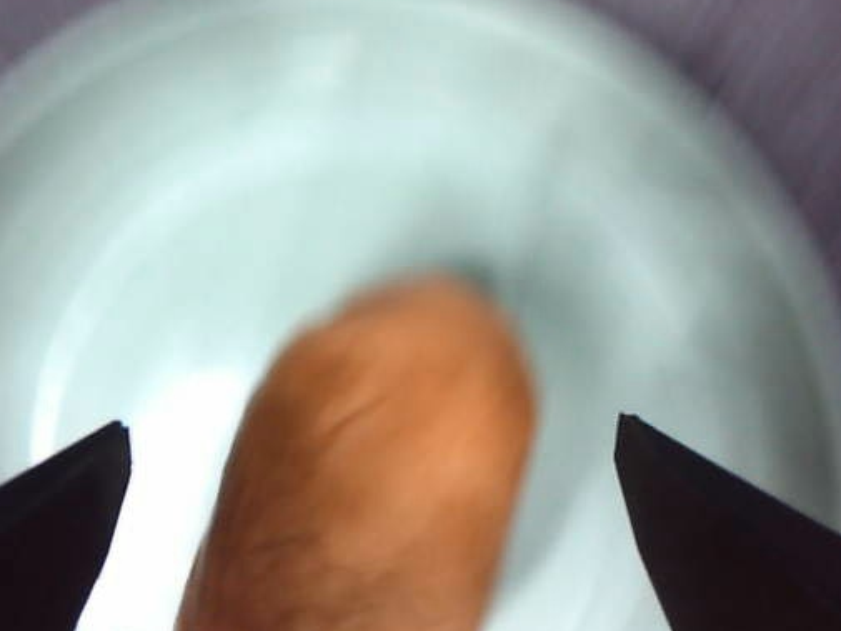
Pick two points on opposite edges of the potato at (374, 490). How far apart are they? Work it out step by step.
Actual span ≈ 4.3 cm
Edge pixels: (233, 445), (509, 534)
Apparent span = sqrt((509 - 233)^2 + (534 - 445)^2) = 290 px
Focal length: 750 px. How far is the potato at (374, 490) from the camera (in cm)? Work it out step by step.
Depth = focal length * actual span / apparent span = 750 * 4.3 / 290 = 11.1 cm
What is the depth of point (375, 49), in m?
0.151
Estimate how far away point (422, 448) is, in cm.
10.3
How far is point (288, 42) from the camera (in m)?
0.151
